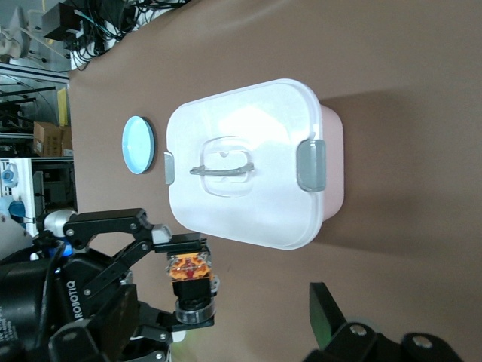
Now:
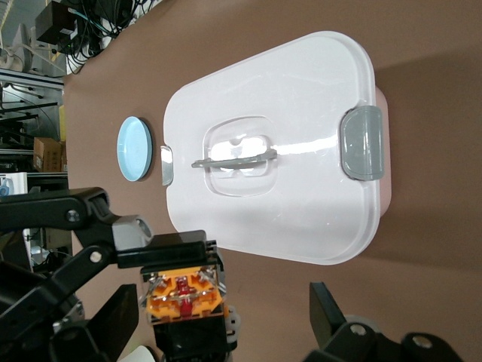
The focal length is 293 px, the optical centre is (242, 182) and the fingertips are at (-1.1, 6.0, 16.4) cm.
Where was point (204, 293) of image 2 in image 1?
[199, 266]
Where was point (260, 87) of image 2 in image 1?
[242, 114]
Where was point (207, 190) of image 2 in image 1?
[202, 190]
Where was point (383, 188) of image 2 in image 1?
[332, 193]
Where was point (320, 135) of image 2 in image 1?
[283, 156]
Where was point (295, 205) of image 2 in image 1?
[266, 206]
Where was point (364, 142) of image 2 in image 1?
[312, 165]
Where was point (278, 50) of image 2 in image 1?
[254, 89]
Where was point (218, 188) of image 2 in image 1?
[211, 189]
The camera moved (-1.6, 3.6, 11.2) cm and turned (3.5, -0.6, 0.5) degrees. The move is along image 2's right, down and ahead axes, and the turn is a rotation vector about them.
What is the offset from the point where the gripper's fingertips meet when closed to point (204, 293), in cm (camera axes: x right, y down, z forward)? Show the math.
Match in image 1: (199, 266)
Lens distortion: small
Without the rotation = (199, 266) rotated by (-3.5, 0.6, -0.5) degrees = (202, 286)
Disparity in y = 286 - 293 = -7 px, too small to triangulate
Depth: about 12.6 cm
Right of the camera = (x - centre x) * depth / focal length = (204 - 242) * 12.6 / 293 = -1.6 cm
Down from the camera = (y - centre y) * depth / focal length = (293 - 182) * 12.6 / 293 = 4.8 cm
From the fingertips = (right, down, depth) - fingertips = (-1.6, 4.8, 12.6) - (-1.1, 6.0, 16.4) = (-0.5, -1.2, -3.8) cm
Between the fingers? maybe
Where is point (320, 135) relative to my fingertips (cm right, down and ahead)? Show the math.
Match in image 1: (283, 156)
Lens distortion: small
Without the rotation = (283, 156) rotated by (-3.5, 0.6, -0.5) degrees = (286, 174)
Disparity in y = 174 - 135 = 39 px
Pixels from centre = 174 - 182 = -8 px
Depth = (focal length * move down - pixels from centre * move ahead) / disparity = (293 * 3.6 - (-8) * 11.2) / 39 = (1054.8 - (-89.6)) / 39 = 1144.4 / 39 = 29.3 cm
Right of the camera = (x - centre x) * depth / focal length = (320 - 242) * 29.3 / 293 = 7.8 cm
Down from the camera = (y - centre y) * depth / focal length = (135 - 182) * 29.3 / 293 = -4.7 cm
From the fingertips = (right, down, depth) - fingertips = (7.8, -4.7, 29.3) - (-1.1, 6.0, 16.4) = (8.9, -10.7, 12.9) cm
Between the fingers? no
